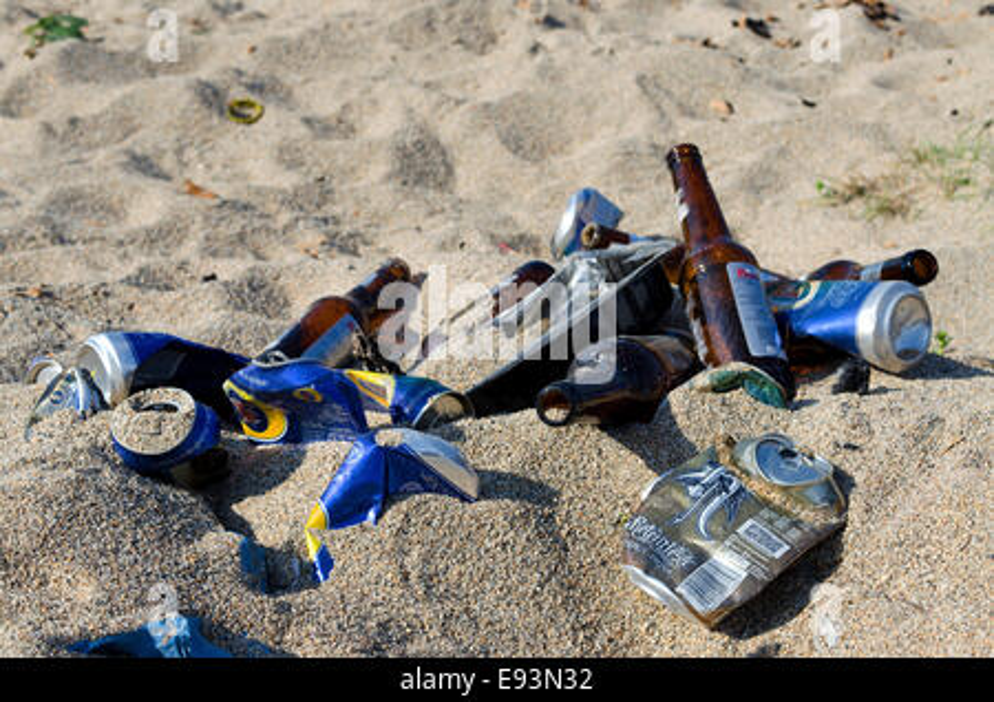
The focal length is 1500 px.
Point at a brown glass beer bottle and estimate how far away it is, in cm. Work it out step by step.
Position in the image: (725, 290)
Edges: (674, 146), (767, 402)
Apparent size = √((767 - 674)² + (402 - 146)²) = 272 px
Actual size ≈ 18.7 cm
Depth = focal length · actual size / apparent size = 1500 · 18.7 / 272 = 103.1 cm
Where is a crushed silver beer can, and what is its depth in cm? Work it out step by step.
Position in the image: (730, 524)
Edges: (632, 581), (831, 466)
Apparent size = √((831 - 632)² + (581 - 466)²) = 230 px
Actual size ≈ 12.9 cm
Depth = focal length · actual size / apparent size = 1500 · 12.9 / 230 = 84.1 cm
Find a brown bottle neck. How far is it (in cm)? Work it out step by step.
Position in the image: (696, 199)
Edges: (681, 144), (707, 246)
Apparent size = √((707 - 681)² + (246 - 144)²) = 105 px
Actual size ≈ 7.7 cm
Depth = focal length · actual size / apparent size = 1500 · 7.7 / 105 = 110.0 cm
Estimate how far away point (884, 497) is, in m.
0.862
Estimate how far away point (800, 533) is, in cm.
83.7
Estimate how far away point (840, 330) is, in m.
1.019
